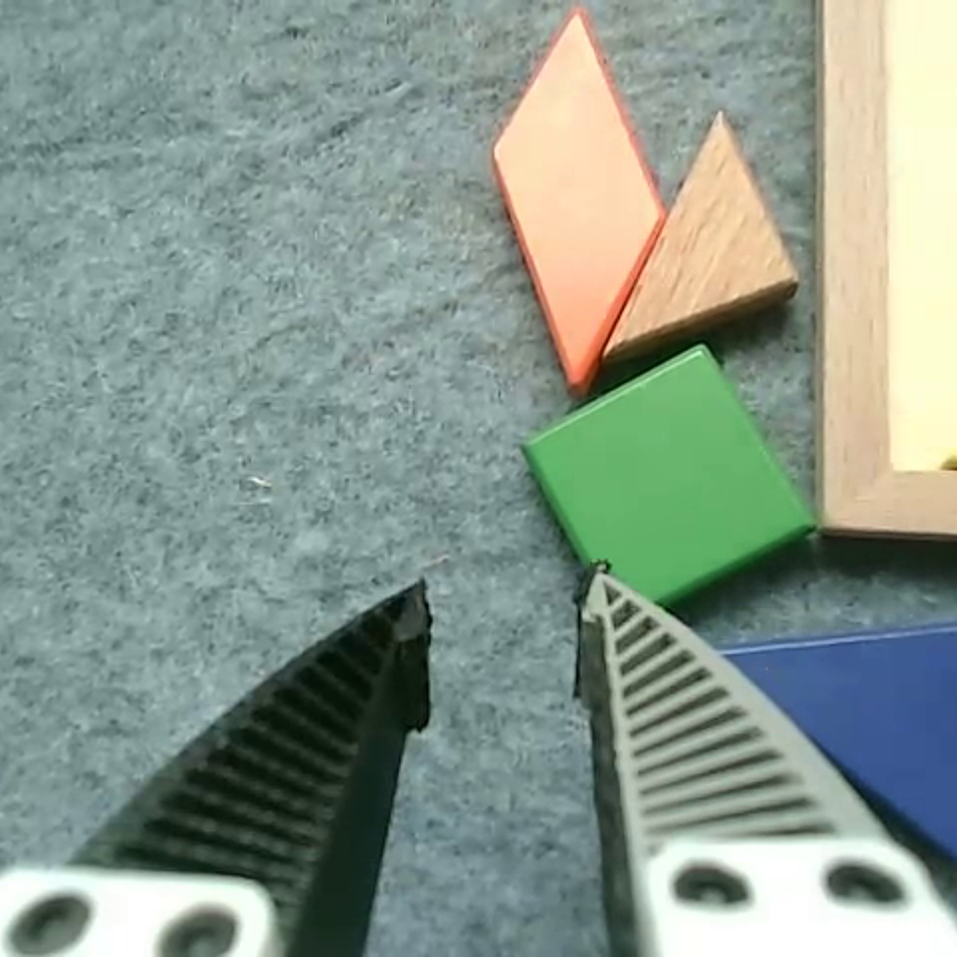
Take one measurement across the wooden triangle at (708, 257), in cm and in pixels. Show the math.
Physical size ≈ 2.4 cm
Endpoints: (661, 235), (791, 296)
Size in pixels = √((791 - 661)² + (296 - 235)²) = 144 px
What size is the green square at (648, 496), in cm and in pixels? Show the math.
Physical size ≈ 3.4 cm
Endpoints: (571, 538), (760, 435)
Size in pixels = √((760 - 571)² + (538 - 435)²) = 215 px
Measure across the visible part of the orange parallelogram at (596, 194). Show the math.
Physical size ≈ 2.5 cm
Endpoints: (512, 224), (650, 176)
Size in pixels = √((650 - 512)² + (224 - 176)²) = 146 px
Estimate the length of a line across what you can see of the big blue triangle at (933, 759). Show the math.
Physical size ≈ 3.0 cm
Endpoints: (920, 629), (943, 849)
Size in pixels = √((943 - 920)² + (849 - 629)²) = 221 px
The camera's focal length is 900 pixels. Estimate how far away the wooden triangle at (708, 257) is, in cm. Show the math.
Depth = focal length · physical size / size in pixels = 900 · 2.4 / 144 = 15.0 cm
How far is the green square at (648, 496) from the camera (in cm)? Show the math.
Depth = focal length · physical size / size in pixels = 900 · 3.4 / 215 = 14.2 cm
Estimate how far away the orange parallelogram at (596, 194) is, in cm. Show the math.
Depth = focal length · physical size / size in pixels = 900 · 2.5 / 146 = 15.4 cm
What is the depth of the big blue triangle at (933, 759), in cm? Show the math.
Depth = focal length · physical size / size in pixels = 900 · 3.0 / 221 = 12.2 cm
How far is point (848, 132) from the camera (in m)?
0.157
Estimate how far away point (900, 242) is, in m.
0.151
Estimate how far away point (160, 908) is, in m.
0.069
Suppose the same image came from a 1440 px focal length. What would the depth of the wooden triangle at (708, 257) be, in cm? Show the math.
Depth = focal length · physical size / size in pixels = 1440 · 2.4 / 144 = 24.0 cm
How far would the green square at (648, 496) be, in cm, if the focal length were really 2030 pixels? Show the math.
Depth = focal length · physical size / size in pixels = 2030 · 3.4 / 215 = 32.1 cm
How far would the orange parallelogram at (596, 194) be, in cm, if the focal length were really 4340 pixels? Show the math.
Depth = focal length · physical size / size in pixels = 4340 · 2.5 / 146 = 74.3 cm
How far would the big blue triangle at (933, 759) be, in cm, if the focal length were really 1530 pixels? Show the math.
Depth = focal length · physical size / size in pixels = 1530 · 3.0 / 221 = 20.8 cm
